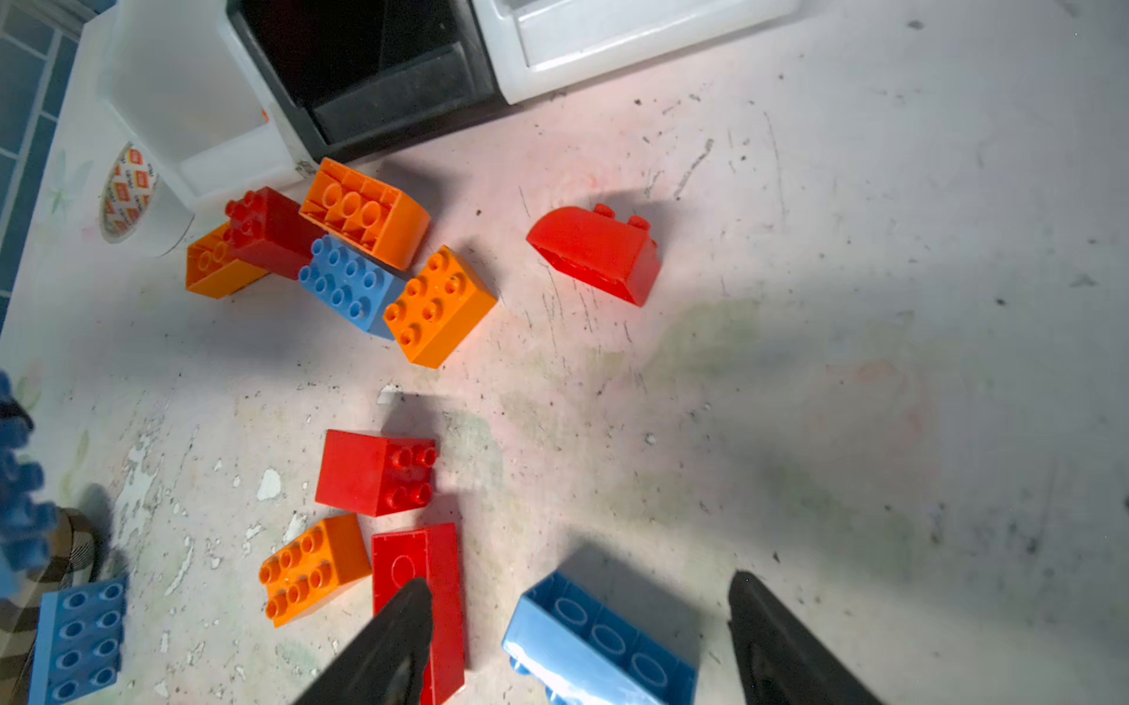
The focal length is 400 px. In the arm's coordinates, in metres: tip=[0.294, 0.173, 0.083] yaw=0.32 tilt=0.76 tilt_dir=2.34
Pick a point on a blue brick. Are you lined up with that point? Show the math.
Blue brick: pixel (570, 642)
Where the gripper would land, going straight down: (641, 536)
Gap right in the picture ≈ -0.019 m
Gap up in the picture ≈ -0.028 m
Picture right, in the arm's axes = (cos(yaw), sin(yaw)) = (cos(0.32), sin(0.32)) = (0.949, 0.315)
Picture up, in the arm's axes = (-sin(yaw), cos(yaw)) = (-0.315, 0.949)
Move = gap right × picture right + gap up × picture up = -0.019 × (0.949, 0.315) + (-0.028) × (-0.315, 0.949) = (-0.009, -0.033) m
Goal = tip + move = (0.294, 0.173) + (-0.009, -0.033) = (0.285, 0.140) m
Distance to move = √((-0.009)² + (-0.033)²) = 0.034 m
Lined up (within 0.02 m)? 0.034 ≥ 0.02, so no
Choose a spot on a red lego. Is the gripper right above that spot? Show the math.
Red lego: pixel (601, 251)
Where the gripper would land, going straight down: (641, 536)
Gap right in the picture ≈ -0.004 m
Gap up in the picture ≈ 0.102 m
Picture right, in the arm's axes = (cos(yaw), sin(yaw)) = (cos(0.32), sin(0.32)) = (0.949, 0.315)
Picture up, in the arm's axes = (-sin(yaw), cos(yaw)) = (-0.315, 0.949)
Move = gap right × picture right + gap up × picture up = -0.004 × (0.949, 0.315) + 0.102 × (-0.315, 0.949) = (-0.036, 0.096) m
Goal = tip + move = (0.294, 0.173) + (-0.036, 0.096) = (0.258, 0.269) m
Distance to move = √((-0.036)² + 0.096²) = 0.103 m
Lined up (within 0.02 m)? 0.103 ≥ 0.02, so no
